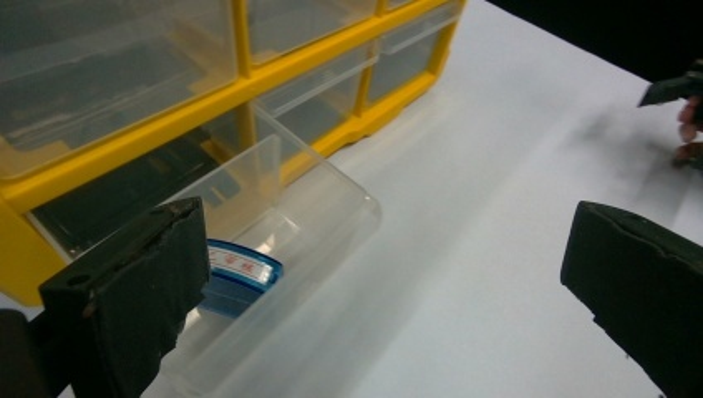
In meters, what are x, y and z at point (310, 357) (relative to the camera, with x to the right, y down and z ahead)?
(-0.026, 0.101, 0.230)

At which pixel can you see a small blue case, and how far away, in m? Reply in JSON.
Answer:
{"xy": [241, 272], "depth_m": 0.172}

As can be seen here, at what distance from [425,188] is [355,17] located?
0.156 m

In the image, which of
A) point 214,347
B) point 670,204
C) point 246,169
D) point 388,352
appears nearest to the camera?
point 214,347

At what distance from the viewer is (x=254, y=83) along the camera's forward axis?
7.87 inches

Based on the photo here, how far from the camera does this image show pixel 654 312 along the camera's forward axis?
0.220 ft

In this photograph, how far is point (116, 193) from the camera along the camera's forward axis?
246 mm

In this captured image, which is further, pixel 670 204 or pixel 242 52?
pixel 670 204

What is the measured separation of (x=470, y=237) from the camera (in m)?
0.305

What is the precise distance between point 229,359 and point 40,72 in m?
0.122

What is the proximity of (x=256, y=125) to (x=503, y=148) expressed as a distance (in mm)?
272

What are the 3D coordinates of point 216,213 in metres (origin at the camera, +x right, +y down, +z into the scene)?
(-0.080, 0.008, 0.212)

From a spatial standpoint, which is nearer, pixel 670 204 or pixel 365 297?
pixel 365 297

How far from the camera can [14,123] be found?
0.127 m

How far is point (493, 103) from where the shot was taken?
0.425 metres

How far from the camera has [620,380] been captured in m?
0.255

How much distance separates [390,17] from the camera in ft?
0.870

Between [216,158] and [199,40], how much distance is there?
128 millimetres
